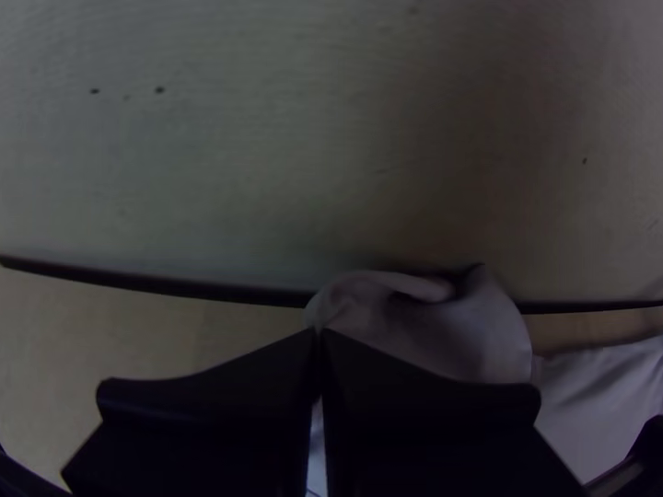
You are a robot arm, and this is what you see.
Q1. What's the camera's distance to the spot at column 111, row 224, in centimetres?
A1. About 15cm.

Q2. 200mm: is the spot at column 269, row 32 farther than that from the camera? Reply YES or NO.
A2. NO

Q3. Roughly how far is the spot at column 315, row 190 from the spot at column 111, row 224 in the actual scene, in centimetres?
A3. 12cm

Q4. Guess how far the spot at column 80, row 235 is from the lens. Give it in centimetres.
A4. Roughly 16cm from the viewpoint.

